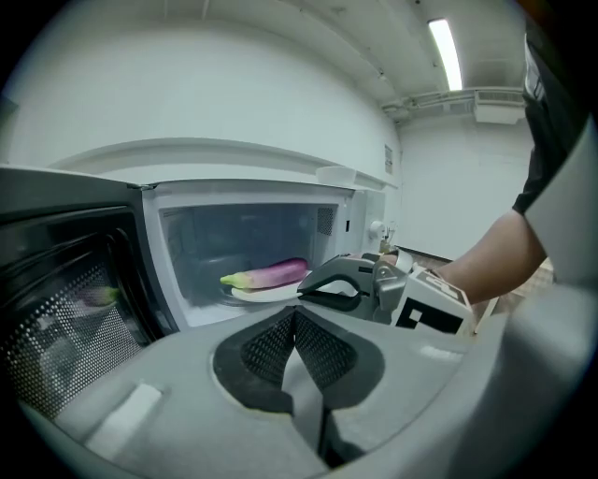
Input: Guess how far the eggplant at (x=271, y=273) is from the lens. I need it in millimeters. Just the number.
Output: 232
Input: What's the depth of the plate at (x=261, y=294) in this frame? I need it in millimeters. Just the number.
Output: 207
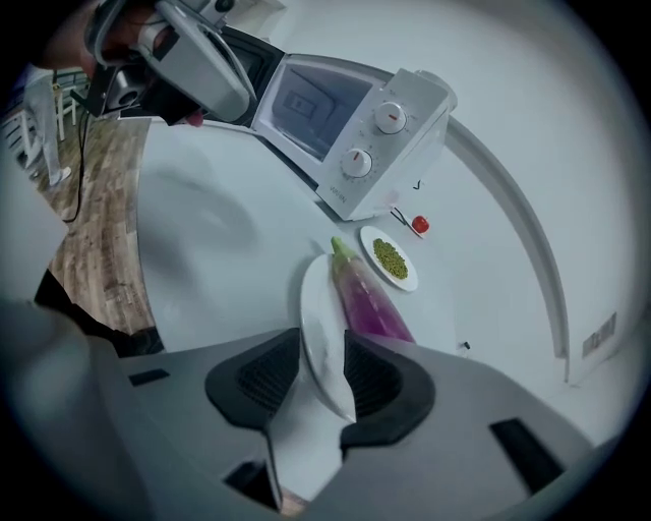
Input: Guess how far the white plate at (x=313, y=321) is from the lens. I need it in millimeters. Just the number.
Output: 123
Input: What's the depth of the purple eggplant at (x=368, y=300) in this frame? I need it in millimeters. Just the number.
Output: 133
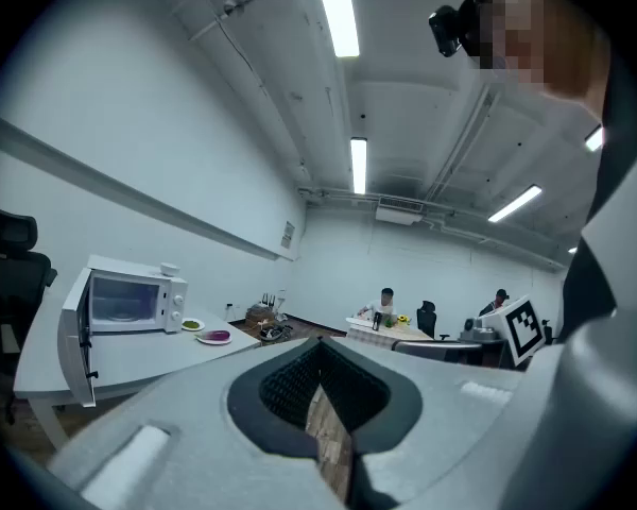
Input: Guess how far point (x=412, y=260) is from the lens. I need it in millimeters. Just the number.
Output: 3397
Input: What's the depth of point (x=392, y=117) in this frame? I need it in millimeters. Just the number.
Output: 1658
